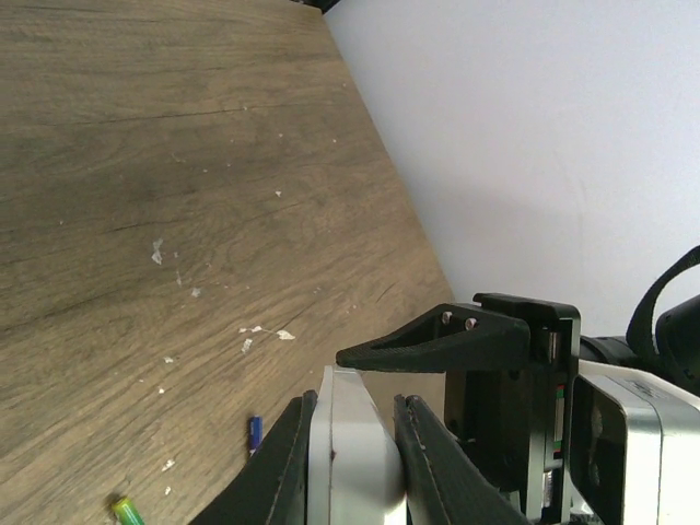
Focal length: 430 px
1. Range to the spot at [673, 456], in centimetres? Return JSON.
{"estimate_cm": 12.1}
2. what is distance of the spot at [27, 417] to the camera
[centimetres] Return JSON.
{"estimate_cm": 25.3}
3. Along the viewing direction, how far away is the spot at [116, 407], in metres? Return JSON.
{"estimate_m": 0.292}
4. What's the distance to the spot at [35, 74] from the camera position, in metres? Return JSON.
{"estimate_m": 0.319}
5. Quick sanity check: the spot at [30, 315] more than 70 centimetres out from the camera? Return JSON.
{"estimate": false}
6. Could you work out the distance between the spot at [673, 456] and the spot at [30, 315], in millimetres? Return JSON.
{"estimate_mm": 333}
